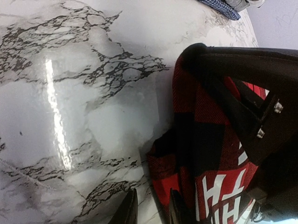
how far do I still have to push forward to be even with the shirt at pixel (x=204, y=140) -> roughly 2.2 cm
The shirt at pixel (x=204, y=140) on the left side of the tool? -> no
